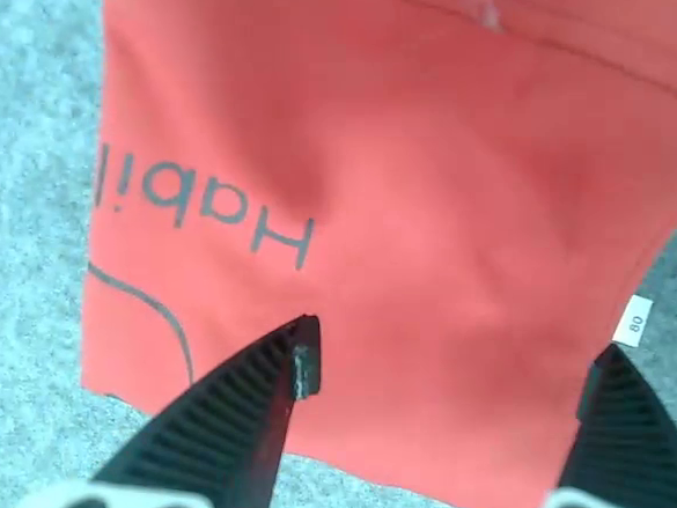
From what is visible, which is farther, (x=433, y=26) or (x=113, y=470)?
(x=433, y=26)

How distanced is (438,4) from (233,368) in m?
0.10

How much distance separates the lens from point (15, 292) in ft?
0.60

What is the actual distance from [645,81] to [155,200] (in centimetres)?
13.5

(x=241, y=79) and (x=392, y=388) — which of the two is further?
(x=392, y=388)

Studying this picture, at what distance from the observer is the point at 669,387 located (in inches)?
6.70

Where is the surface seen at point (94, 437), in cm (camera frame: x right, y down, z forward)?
(-9.3, 7.0, 20.5)

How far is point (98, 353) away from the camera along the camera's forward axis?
186 mm

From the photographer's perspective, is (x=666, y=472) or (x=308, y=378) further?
(x=308, y=378)

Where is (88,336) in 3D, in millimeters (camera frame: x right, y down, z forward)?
(-86, 28, 185)

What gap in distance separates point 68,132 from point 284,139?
0.221ft

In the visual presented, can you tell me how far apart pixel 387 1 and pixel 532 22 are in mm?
36

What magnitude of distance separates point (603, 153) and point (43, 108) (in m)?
0.16

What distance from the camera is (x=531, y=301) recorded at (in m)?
0.15

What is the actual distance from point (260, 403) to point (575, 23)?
113mm

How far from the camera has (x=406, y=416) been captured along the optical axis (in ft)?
0.56

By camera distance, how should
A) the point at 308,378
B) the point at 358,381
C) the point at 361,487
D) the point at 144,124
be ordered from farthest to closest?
the point at 361,487
the point at 358,381
the point at 144,124
the point at 308,378

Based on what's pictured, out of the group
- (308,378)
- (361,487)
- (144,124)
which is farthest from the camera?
(361,487)

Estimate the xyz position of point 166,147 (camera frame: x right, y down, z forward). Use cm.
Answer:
(-4.8, -3.0, 14.8)

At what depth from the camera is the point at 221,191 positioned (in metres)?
0.15

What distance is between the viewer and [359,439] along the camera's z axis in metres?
0.18

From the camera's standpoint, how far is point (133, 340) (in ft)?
0.57

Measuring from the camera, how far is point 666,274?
155mm
